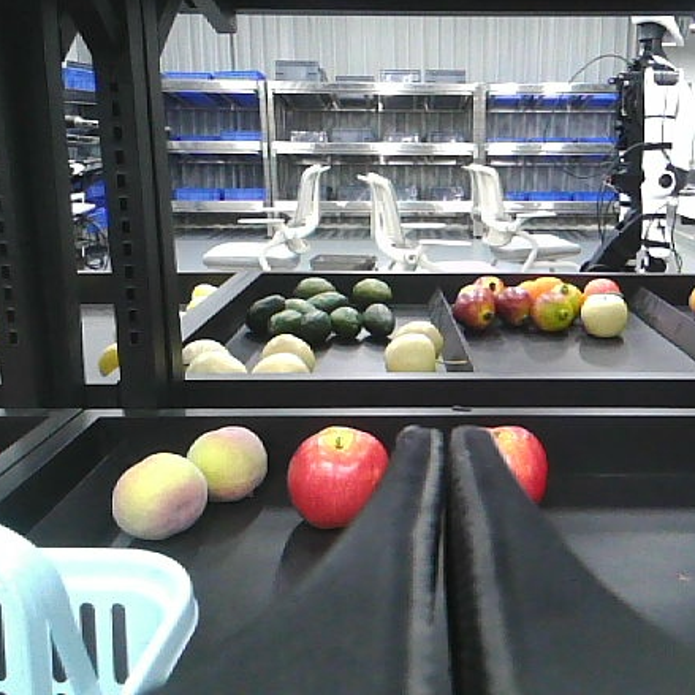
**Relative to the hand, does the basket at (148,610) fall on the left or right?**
Left.

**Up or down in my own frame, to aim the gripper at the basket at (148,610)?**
Down.

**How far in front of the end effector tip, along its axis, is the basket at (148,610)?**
~22.1 cm.

